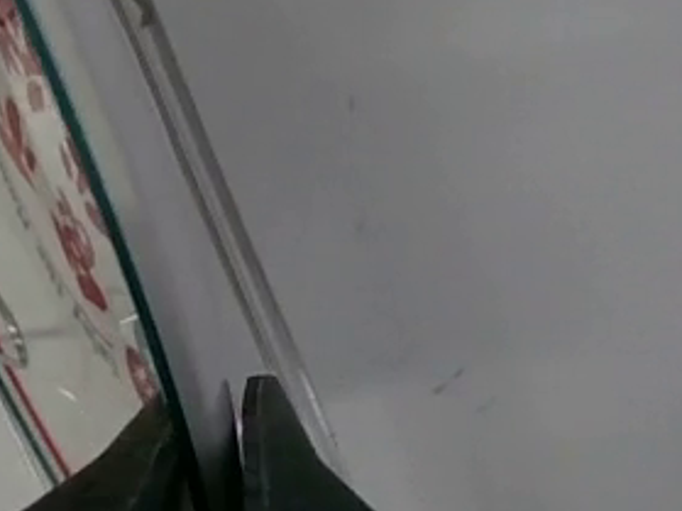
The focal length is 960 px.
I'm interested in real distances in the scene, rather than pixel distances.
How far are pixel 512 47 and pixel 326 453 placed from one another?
150 mm

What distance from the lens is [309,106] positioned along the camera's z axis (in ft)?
1.015

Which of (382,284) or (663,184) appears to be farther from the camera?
(663,184)

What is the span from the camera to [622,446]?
1.179ft

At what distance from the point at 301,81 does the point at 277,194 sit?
3.7 cm

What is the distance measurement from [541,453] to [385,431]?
6.1cm

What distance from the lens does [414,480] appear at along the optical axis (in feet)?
1.095

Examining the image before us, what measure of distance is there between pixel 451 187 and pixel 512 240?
3.0 centimetres

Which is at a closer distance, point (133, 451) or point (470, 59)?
point (133, 451)

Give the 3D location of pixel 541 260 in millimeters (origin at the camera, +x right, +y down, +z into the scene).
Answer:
(69, 2, 341)

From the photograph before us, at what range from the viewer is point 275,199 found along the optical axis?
30.9 cm

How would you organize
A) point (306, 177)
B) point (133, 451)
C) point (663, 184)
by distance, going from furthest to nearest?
1. point (663, 184)
2. point (306, 177)
3. point (133, 451)

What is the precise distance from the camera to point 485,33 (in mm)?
325

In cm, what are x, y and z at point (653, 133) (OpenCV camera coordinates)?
(11.0, -4.3, 34.9)

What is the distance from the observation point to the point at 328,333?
12.55 inches

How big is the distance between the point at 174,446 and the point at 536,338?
0.812 feet

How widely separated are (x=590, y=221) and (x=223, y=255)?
0.431ft

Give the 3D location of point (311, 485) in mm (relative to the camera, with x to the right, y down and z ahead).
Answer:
(-3, 23, 97)

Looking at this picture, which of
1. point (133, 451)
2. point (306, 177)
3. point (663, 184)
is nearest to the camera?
point (133, 451)

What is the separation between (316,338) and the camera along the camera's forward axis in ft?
1.042

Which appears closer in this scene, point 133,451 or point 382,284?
point 133,451

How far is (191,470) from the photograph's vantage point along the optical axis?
0.377 feet

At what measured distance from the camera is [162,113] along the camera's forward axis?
0.964ft
